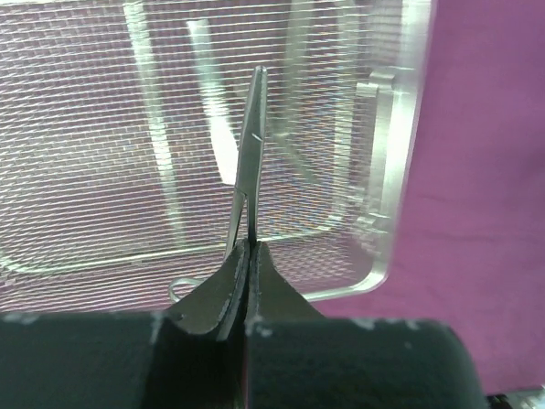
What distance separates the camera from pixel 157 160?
29.1 centimetres

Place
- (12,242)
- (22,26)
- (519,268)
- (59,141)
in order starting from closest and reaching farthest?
(22,26), (59,141), (12,242), (519,268)

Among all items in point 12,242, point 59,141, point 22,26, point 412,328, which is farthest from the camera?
point 12,242

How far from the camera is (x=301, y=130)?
0.299 m

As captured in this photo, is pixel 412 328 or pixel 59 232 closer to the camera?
pixel 412 328

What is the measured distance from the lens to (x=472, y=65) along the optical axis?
0.994ft

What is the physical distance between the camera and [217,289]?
0.092 m

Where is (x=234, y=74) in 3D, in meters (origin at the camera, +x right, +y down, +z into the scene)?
(-0.028, -0.097, 0.268)

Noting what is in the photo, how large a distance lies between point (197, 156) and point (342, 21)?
0.150 meters

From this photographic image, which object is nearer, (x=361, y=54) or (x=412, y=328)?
(x=412, y=328)

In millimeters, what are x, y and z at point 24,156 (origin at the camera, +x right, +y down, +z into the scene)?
(-190, -37, 270)

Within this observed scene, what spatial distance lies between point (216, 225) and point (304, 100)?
13.5 cm

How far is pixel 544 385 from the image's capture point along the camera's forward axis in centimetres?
59.7

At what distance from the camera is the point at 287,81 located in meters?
0.278

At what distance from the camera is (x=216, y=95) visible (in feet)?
0.897

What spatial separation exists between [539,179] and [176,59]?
0.379 metres

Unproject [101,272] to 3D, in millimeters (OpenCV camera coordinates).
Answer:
(-159, 63, 331)

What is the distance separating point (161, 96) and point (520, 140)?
335 millimetres

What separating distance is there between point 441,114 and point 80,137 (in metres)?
0.303

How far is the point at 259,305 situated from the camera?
82 mm

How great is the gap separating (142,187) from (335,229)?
7.14 inches

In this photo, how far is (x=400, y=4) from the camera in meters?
0.240
